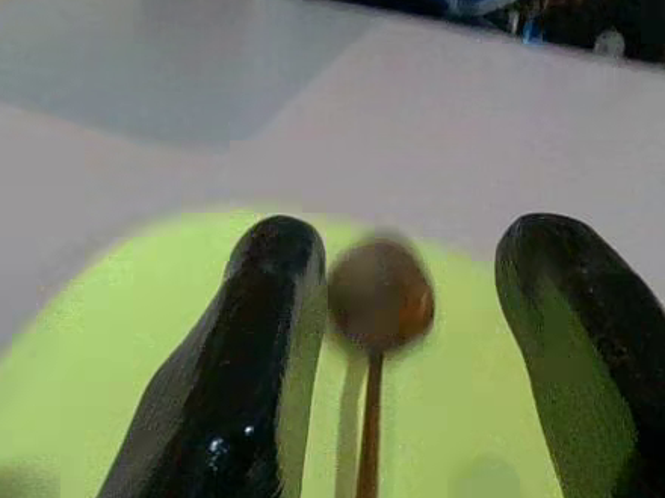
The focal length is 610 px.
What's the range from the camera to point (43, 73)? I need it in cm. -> 41.0cm
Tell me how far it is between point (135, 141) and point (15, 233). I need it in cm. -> 9.8cm
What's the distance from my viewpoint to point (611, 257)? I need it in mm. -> 84mm
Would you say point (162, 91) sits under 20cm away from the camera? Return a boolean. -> false
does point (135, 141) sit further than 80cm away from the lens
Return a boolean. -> false
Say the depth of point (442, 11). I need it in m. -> 0.743m
